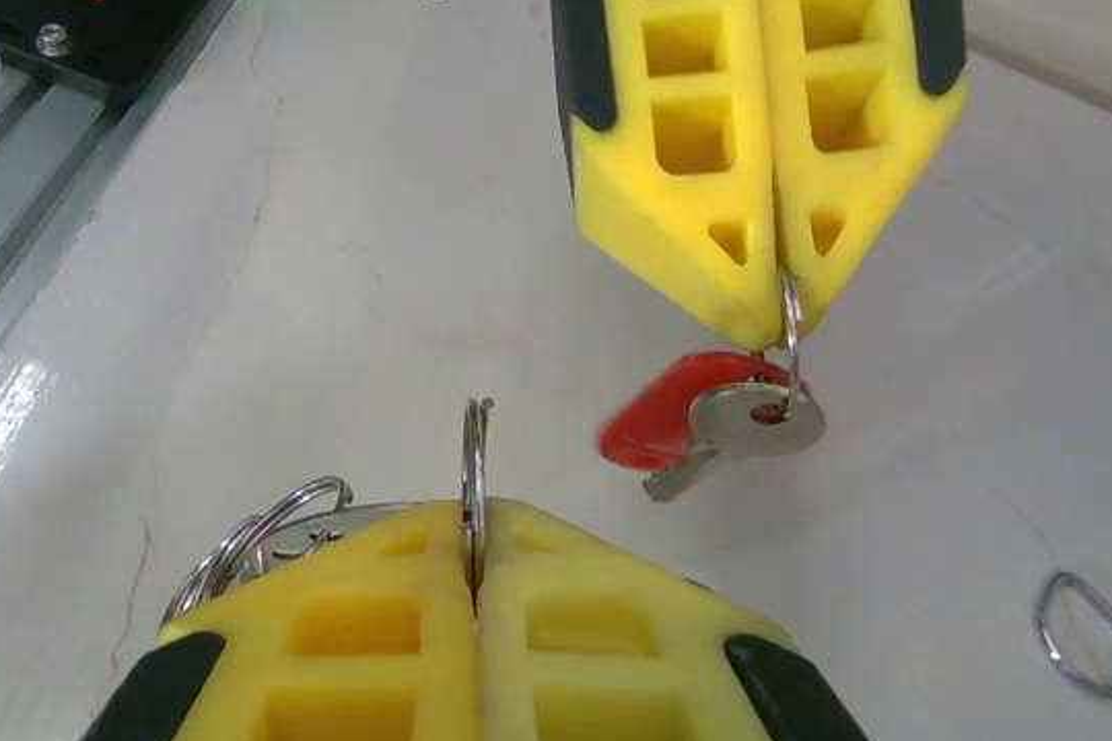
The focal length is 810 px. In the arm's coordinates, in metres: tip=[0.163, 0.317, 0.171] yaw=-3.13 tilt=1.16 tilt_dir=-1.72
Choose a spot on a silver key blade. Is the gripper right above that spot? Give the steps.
Silver key blade: pixel (736, 416)
Spot straight below the gripper: (266, 732)
Gap right in the picture ~ 0.039 m
Gap up in the picture ~ 0.024 m
Picture right, in the arm's axes = (cos(yaw), sin(yaw)) = (cos(-3.13), sin(-3.13)) = (-1.000, -0.012)
Picture up, in the arm's axes = (-sin(yaw), cos(yaw)) = (0.012, -1.000)
Move = gap right * picture right + gap up * picture up = 0.039 * (-1.000, -0.012) + 0.024 * (0.012, -1.000) = (-0.039, -0.024) m
Goal = tip + move = (0.163, 0.317) + (-0.039, -0.024) = (0.124, 0.293) m
Length of the move = sqrt((-0.039)**2 + (-0.024)**2) = 0.046 m
Lined up (within 0.02 m)? 0.046 >= 0.02, so no
